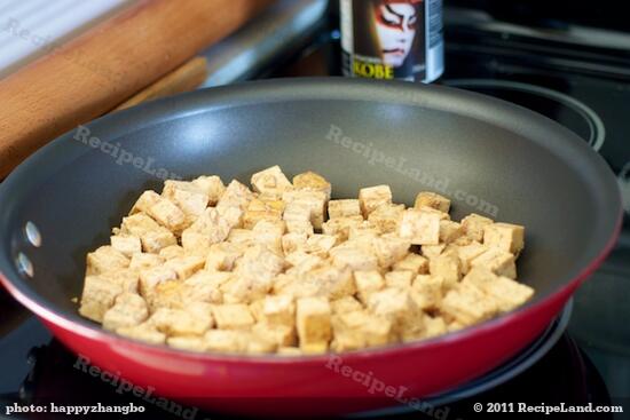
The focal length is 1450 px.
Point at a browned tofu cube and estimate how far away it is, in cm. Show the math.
Location: (467, 304)
Endpoints: (442, 299), (497, 311)
Size in pixels = √((497 − 442)² + (311 − 299)²) = 56 px
True size ≈ 2.3 cm
Distance from the camera = focal length × true size / size in pixels = 1450 × 2.3 / 56 = 59.6 cm
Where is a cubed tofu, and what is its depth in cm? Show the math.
Location: (499, 288)
Endpoints: (467, 274), (527, 300)
Size in pixels = √((527 − 467)² + (300 − 274)²) = 65 px
True size ≈ 2.7 cm
Distance from the camera = focal length × true size / size in pixels = 1450 × 2.7 / 65 = 60.2 cm
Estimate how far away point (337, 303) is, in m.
0.607
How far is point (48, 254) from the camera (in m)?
0.646
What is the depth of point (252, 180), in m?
0.719
